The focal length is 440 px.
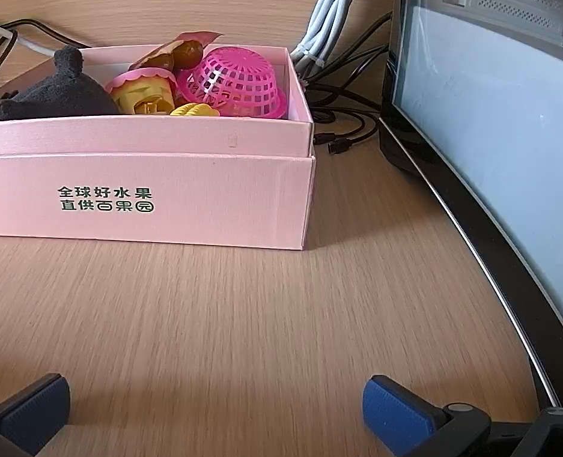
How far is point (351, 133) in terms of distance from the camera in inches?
14.55

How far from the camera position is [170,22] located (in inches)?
14.95

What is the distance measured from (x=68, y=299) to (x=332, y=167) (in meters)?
0.203

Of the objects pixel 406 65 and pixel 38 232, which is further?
pixel 406 65

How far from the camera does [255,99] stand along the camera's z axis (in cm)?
30.0

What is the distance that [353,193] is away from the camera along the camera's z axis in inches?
11.40

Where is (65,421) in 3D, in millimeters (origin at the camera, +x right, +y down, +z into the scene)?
(-66, 60, 120)

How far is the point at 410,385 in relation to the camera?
0.163m

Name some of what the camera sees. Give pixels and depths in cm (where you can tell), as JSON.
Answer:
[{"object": "pink mesh basket", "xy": [237, 79]}, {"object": "pink-rimmed yellow toy cake", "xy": [143, 87], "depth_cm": 27.8}, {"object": "black plush toy", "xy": [56, 94], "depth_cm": 21.9}, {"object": "pink cardboard box", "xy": [124, 193], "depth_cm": 20.7}]

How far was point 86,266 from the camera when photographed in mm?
205

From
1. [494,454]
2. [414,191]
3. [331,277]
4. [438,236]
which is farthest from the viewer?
[414,191]

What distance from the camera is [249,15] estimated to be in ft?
1.249

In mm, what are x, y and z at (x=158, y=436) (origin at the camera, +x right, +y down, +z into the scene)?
(-40, 69, 134)

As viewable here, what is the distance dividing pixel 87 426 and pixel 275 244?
127 millimetres

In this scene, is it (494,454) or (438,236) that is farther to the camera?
(438,236)

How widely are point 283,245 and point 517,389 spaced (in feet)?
0.431

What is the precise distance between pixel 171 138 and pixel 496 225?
0.152 meters

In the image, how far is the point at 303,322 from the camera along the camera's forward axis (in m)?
0.188
